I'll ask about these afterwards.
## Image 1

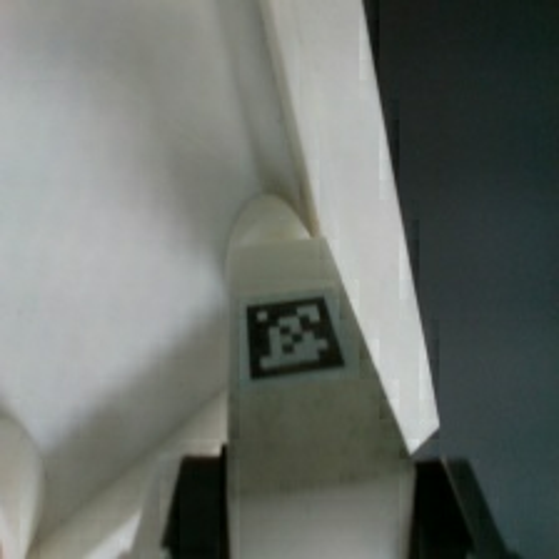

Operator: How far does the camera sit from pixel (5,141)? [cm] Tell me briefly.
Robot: Estimated at 13.6cm.
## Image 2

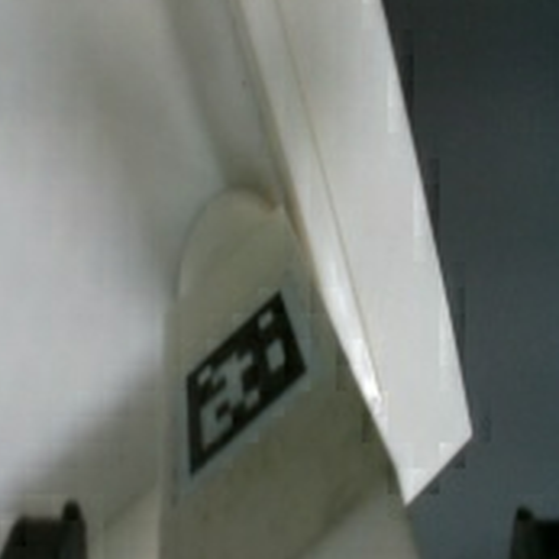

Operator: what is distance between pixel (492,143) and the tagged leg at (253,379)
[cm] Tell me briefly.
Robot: About 10.5cm, straight-line.
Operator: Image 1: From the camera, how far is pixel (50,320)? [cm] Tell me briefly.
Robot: Somewhere near 14.7cm.
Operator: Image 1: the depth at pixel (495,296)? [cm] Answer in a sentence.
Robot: I'd estimate 17.6cm.
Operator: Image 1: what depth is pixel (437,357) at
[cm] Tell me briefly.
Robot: Depth: 17.6cm.
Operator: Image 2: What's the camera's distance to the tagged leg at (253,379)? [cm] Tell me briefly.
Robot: Approximately 8.4cm.
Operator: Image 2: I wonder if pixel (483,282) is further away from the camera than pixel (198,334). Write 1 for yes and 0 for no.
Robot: 1
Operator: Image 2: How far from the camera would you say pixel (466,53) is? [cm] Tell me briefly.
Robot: Estimated at 15.0cm.
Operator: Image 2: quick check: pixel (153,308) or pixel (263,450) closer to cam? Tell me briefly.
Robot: Pixel (263,450), I think.
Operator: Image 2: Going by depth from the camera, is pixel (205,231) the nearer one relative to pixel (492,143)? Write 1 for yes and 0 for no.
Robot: 1
